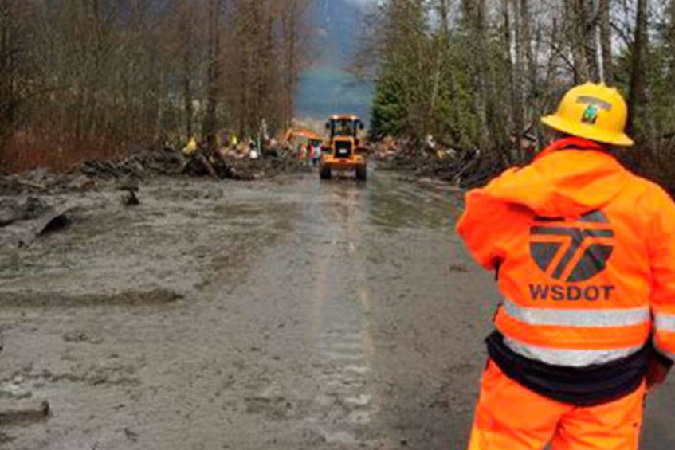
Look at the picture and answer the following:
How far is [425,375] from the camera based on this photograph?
20.5 ft

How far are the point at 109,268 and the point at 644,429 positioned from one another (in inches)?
280

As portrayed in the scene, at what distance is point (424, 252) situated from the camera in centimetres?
1238

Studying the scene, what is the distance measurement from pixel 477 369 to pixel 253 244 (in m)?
6.85

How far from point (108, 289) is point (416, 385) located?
439 cm

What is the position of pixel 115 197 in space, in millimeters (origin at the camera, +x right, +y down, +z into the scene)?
(-5173, -630, 19568)

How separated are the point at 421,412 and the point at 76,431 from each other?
6.99 feet

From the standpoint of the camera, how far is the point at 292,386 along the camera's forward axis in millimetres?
5870

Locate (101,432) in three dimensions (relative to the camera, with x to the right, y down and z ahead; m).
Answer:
(-1.39, 1.22, 4.98)

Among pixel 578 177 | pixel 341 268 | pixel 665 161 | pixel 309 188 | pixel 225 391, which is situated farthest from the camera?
pixel 309 188

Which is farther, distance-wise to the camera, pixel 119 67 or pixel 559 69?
pixel 119 67

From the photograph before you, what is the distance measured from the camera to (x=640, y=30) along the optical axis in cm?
1745

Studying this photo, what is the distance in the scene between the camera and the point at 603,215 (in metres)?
2.93

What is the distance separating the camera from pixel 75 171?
82.6 ft

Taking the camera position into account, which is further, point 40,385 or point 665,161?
point 665,161

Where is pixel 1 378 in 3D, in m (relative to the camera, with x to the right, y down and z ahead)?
(-2.39, 1.09, 5.99)

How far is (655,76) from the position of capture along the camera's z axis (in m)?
26.9

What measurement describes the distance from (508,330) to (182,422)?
2.71 m

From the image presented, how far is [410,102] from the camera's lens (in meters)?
53.3

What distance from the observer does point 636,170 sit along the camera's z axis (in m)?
17.0

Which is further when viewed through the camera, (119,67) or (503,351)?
(119,67)

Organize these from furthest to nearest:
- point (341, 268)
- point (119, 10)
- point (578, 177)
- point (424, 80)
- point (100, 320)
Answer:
point (424, 80) > point (119, 10) > point (341, 268) > point (100, 320) > point (578, 177)

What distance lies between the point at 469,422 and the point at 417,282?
185 inches
